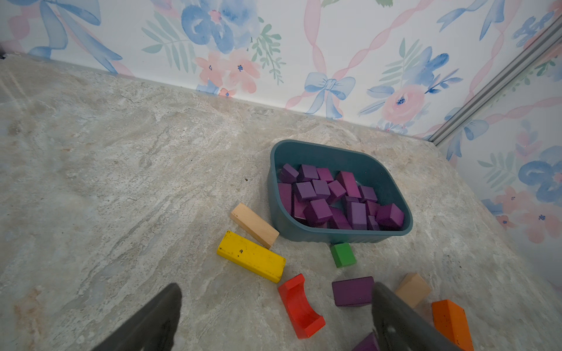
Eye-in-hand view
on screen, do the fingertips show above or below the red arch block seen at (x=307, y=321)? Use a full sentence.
The fingertips appear above the red arch block seen at (x=307, y=321) in the shot.
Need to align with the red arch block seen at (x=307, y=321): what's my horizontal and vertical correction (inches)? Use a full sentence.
Getting the TCP in line with the red arch block seen at (x=307, y=321) takes 1.4 in to the right and 6.1 in down.
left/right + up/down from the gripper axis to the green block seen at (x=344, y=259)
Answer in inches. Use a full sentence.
Move the gripper 4.0 in to the right and 6.0 in down.
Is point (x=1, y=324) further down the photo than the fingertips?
Yes.
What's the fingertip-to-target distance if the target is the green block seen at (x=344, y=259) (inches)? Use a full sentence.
Right now, the green block seen at (x=344, y=259) is 9.4 in from the gripper tips.
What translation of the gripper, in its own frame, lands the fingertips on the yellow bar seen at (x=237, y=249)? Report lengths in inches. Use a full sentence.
Move the gripper 2.1 in to the left, 4.2 in down and 5.1 in forward.
